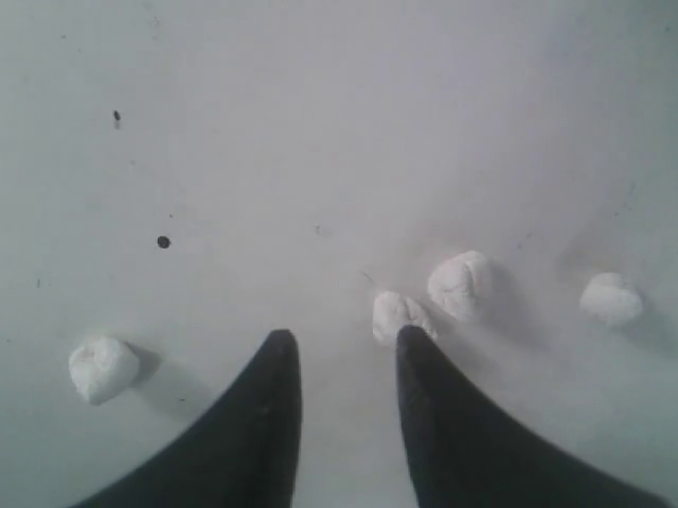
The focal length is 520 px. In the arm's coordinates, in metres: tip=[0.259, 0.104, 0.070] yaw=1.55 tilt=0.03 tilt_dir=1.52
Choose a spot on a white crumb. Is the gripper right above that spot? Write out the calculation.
White crumb: at (394, 314)
Where the gripper would land: (334, 265)
Error right in the image ≈ 0.021 m
Error up in the image ≈ -0.017 m
Image right, in the arm's axes = (cos(yaw), sin(yaw)) = (cos(1.55), sin(1.55)) = (0.021, 1.000)
Image up, in the arm's axes = (-sin(yaw), cos(yaw)) = (-1.000, 0.021)
Move = error right · image right + error up · image up = 0.021 · (0.021, 1.000) + (-0.017) · (-1.000, 0.021) = (0.017, 0.021) m
Goal = tip + move = (0.259, 0.104) + (0.017, 0.021) = (0.276, 0.125) m
Distance to move = √(0.017² + 0.021²) = 0.027 m
Lined up (within 0.02 m)? 0.027 ≥ 0.02, so no
